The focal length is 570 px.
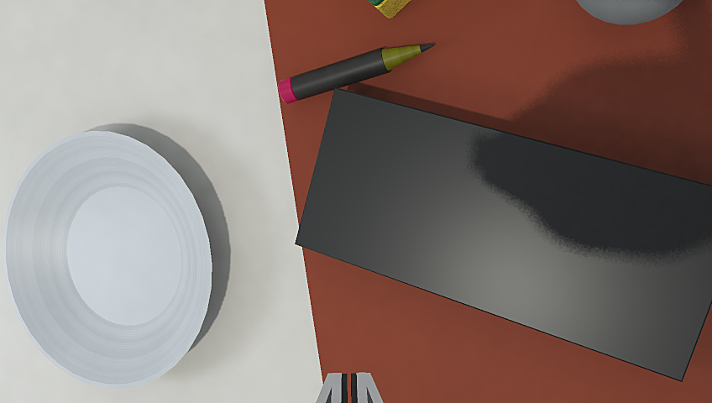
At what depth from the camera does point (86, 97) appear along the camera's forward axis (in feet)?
1.306

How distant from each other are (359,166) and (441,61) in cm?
7.4

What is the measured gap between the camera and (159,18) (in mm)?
375

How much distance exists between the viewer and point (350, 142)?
309 mm

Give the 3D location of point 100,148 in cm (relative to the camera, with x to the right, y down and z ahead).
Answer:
(-16.6, -3.5, 37.4)

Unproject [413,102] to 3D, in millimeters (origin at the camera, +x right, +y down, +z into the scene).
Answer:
(32, -56, 322)

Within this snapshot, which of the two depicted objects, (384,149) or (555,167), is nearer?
(555,167)

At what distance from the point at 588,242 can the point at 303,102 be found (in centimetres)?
17.7

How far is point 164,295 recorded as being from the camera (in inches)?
15.08

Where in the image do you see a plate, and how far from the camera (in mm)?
[107,259], 396 mm

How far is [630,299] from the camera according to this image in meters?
0.269

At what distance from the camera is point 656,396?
29.2 cm

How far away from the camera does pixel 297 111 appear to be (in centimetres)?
34.5

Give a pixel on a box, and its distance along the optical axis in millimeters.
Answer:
[516, 228], 284 millimeters

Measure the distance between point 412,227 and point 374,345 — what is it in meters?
0.084

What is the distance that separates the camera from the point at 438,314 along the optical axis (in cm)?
32.5

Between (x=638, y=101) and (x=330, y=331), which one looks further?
(x=330, y=331)

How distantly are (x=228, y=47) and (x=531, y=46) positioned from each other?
0.599 ft

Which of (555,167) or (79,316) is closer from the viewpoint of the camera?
(555,167)

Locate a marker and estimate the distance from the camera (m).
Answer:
(346, 72), 0.319 m
